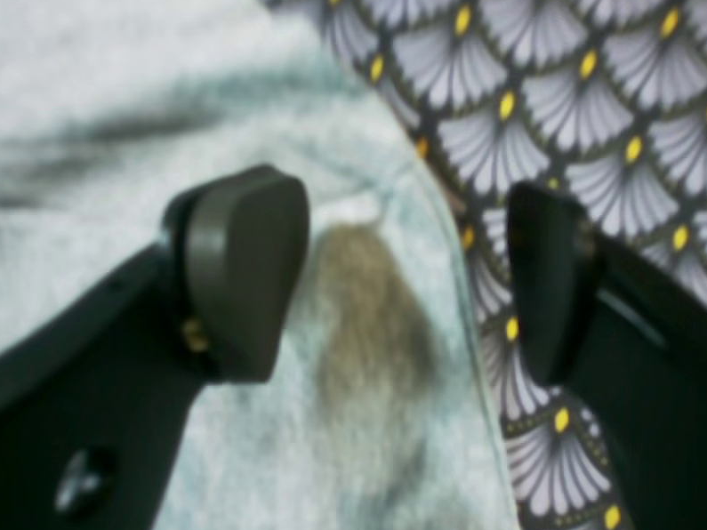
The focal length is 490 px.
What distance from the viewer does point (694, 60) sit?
0.124m

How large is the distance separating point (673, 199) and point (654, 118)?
0.075 ft

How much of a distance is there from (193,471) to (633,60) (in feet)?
0.542

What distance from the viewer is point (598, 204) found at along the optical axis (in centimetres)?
12.8

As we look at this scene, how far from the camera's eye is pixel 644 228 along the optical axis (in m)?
0.127

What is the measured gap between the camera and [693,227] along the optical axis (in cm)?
12.6

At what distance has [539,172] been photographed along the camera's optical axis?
0.422 ft

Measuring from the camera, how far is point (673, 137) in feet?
0.414

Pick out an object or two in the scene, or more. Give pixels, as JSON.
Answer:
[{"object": "T-shirt", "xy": [1, 108]}]

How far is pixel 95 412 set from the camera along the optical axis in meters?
0.067

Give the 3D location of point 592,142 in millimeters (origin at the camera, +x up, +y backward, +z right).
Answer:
(34, -128, 66)

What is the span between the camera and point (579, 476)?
12.9cm

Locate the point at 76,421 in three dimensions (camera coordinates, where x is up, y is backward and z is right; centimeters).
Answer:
(-1.9, -6.4, -3.4)

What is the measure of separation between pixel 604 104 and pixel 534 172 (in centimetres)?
2.7

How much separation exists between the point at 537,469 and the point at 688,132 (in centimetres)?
10.1
